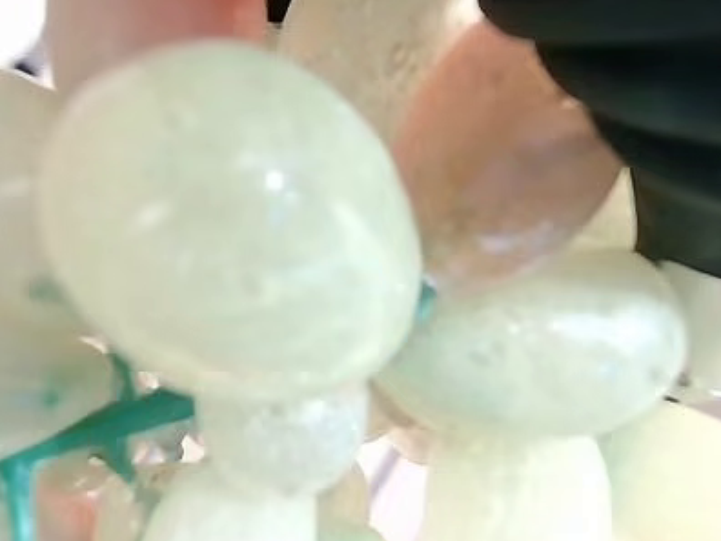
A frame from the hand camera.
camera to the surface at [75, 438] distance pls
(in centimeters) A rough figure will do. 8
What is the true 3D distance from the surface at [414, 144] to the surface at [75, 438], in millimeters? 60
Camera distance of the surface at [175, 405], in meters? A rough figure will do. 0.08
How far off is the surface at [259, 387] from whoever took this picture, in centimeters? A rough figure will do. 6
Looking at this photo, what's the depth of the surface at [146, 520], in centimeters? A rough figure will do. 8
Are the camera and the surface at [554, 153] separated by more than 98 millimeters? no
